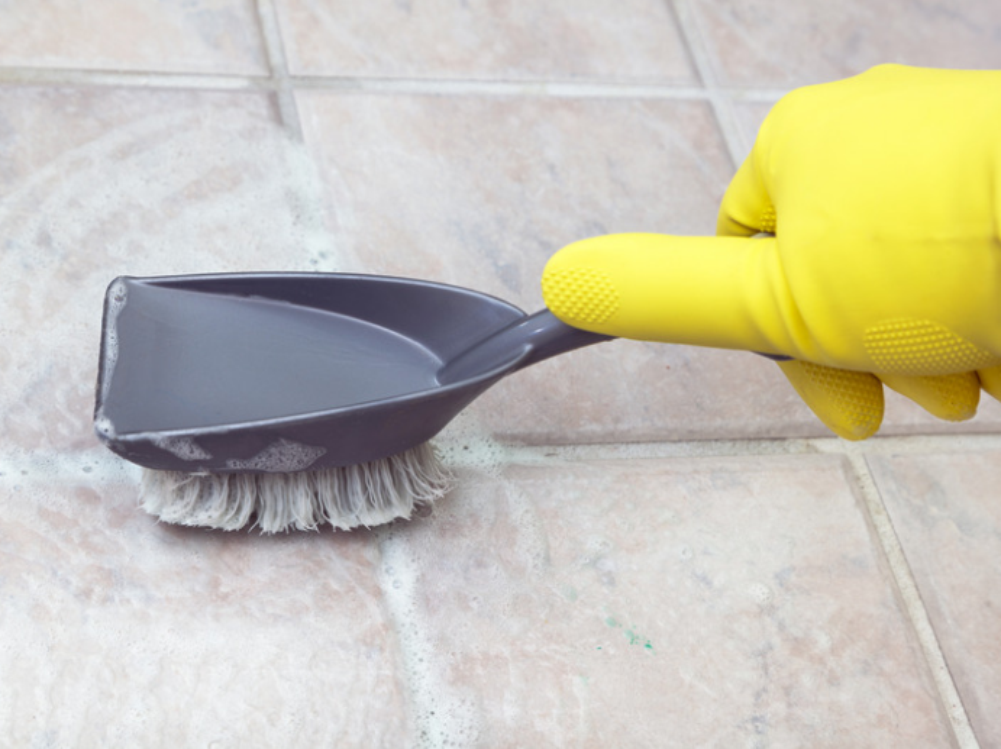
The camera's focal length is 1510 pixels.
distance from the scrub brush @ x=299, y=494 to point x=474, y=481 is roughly 6.7 centimetres
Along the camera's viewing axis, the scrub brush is 47.9 centimetres out.
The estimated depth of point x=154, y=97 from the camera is 59.7 centimetres.
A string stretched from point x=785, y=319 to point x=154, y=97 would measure 30.3 centimetres.
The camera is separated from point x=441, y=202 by 59.5 centimetres.
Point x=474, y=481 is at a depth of 51.7 centimetres.
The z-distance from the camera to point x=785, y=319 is 40.4 centimetres.
